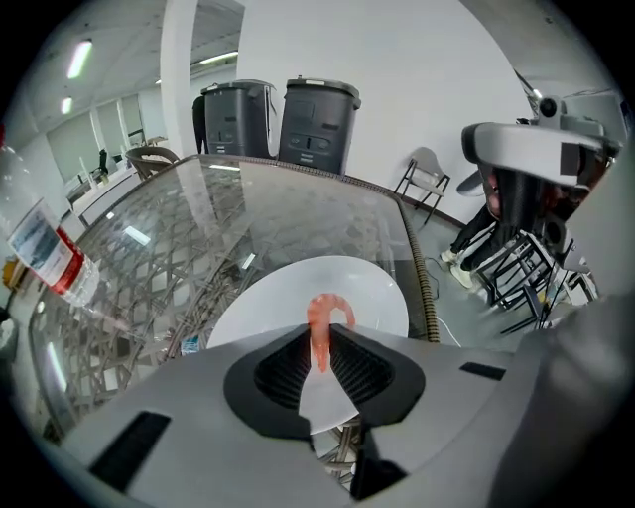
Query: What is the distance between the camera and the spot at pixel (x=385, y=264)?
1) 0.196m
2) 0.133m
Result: 1
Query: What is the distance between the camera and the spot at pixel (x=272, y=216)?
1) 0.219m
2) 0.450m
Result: 1
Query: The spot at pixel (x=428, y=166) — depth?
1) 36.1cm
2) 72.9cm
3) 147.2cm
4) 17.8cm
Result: 3
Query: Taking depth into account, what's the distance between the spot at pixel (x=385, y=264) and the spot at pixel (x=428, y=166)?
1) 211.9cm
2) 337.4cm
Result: 1
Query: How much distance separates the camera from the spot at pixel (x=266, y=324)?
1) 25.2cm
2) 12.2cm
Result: 2
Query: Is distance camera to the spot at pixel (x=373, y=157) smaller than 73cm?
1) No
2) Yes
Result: 1
